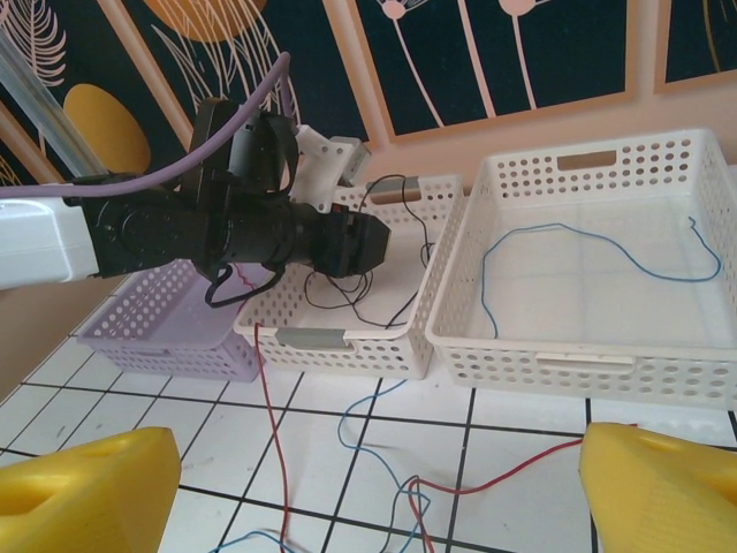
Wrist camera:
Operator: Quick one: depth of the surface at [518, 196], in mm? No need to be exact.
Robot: 622
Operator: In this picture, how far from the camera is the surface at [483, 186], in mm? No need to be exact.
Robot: 583
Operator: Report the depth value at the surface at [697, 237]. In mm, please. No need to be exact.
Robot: 487
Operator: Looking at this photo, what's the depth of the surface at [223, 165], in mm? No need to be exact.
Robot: 336
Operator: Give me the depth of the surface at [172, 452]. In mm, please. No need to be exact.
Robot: 93
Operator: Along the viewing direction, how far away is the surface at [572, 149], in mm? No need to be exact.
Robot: 566
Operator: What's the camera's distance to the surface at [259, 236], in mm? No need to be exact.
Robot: 369
